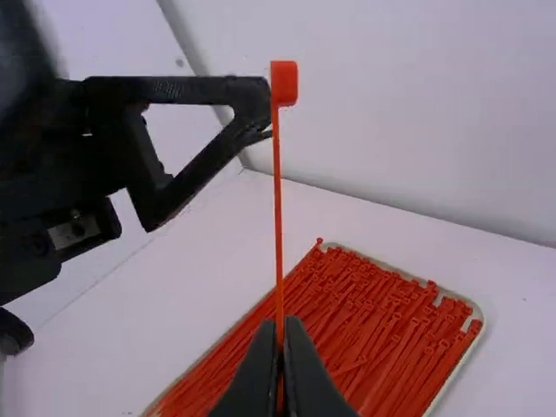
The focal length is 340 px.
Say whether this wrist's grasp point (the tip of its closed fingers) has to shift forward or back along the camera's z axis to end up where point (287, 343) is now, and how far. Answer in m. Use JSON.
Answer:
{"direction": "back", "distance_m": 0.019}

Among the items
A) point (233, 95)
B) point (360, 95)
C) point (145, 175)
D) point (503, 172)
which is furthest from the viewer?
point (360, 95)

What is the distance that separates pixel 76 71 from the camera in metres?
0.64

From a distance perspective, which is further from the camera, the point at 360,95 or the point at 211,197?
the point at 211,197

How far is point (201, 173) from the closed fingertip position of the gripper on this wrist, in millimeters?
69

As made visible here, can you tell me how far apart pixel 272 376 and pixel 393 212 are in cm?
54.0

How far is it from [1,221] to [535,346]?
429mm

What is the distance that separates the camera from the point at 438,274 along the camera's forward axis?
43.9 centimetres

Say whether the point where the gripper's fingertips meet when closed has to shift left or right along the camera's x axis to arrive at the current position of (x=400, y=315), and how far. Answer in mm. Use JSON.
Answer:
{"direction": "right", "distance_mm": 139}

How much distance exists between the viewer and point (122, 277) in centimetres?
72.5

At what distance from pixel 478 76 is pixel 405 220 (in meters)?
0.23

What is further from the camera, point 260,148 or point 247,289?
point 260,148

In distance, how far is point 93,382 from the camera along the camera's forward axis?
516 mm

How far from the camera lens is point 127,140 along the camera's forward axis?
13.7cm

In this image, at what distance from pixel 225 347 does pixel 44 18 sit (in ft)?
2.11

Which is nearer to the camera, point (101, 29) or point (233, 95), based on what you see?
point (233, 95)

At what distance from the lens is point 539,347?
13.03 inches

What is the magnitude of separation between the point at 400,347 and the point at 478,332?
0.263ft

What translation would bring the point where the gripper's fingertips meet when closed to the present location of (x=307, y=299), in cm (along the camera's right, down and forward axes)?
(3.8, 8.5, 37.7)

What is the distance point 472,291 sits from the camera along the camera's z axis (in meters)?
0.40

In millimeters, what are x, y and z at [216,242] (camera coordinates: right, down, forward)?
(-126, 61, 689)

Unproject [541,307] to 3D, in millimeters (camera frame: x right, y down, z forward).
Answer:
(280, 101, 360)

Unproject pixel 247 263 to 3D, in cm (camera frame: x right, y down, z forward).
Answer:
(-5.6, 9.0, 60.2)

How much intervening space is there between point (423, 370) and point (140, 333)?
43.9cm

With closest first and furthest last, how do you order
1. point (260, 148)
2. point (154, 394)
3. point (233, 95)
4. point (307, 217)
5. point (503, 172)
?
point (233, 95), point (503, 172), point (154, 394), point (307, 217), point (260, 148)

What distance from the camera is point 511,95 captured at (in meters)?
0.36

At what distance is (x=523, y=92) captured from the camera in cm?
35.5
